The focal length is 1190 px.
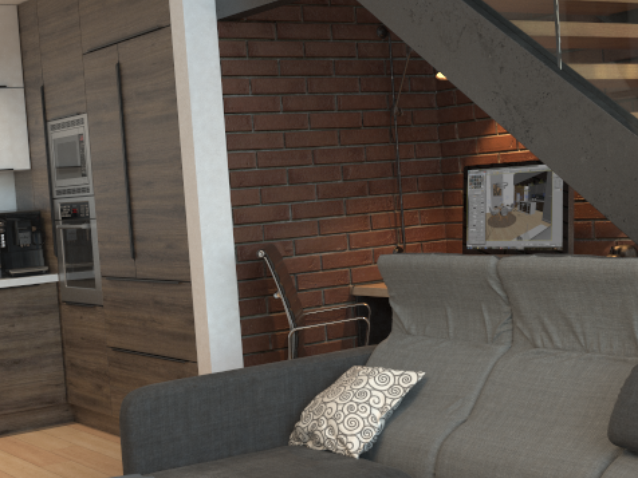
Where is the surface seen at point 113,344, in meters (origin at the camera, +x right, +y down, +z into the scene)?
(-1.05, 0.54, 6.22)

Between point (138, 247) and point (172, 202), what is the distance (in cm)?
46

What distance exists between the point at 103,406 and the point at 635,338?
3.82 metres

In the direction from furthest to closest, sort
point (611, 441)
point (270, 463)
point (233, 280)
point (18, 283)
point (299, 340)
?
point (18, 283)
point (233, 280)
point (299, 340)
point (270, 463)
point (611, 441)

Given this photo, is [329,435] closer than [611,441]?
No

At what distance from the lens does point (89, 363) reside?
6.52 m

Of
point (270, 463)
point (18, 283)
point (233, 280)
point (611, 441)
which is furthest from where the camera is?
point (18, 283)

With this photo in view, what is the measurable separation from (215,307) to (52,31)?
2126 millimetres

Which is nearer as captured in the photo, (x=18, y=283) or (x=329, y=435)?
(x=329, y=435)

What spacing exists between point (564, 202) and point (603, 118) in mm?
1655

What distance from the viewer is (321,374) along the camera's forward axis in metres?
4.06

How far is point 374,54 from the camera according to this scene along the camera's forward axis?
5.77 meters

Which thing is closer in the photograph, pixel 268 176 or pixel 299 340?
pixel 299 340

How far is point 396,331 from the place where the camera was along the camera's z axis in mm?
4167

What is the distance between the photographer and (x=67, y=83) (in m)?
6.43

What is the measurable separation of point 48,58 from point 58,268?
116cm

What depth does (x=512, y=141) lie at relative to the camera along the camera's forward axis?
551 cm

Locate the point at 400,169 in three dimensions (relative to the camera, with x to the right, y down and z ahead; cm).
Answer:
(40, -34, 577)

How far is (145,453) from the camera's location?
146 inches

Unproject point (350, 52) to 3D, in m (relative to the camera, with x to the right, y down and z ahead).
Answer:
(0.15, -0.89, 5.69)

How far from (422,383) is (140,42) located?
2.56 metres

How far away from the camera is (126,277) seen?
6051 millimetres

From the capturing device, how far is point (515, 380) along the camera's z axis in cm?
349
